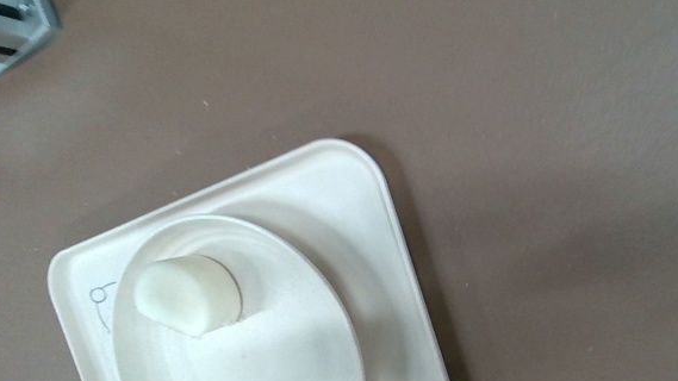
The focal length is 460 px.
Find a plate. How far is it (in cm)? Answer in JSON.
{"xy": [255, 375], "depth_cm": 32.3}
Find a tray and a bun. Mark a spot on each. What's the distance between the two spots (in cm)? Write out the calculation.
Tray: at (399, 305), depth ~ 27.3 cm
Bun: at (187, 292), depth ~ 29.2 cm
Gap in the image plane ~ 13.4 cm
Depth gap = 29.2 - 27.3 = 1.9 cm
Straight-line distance = sqrt(gap in the image plane**2 + depth gap**2) = sqrt(13.4**2 + 1.9**2) = 13.5 cm
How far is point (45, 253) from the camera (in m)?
0.39
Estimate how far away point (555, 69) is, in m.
0.23
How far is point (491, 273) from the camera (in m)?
0.25
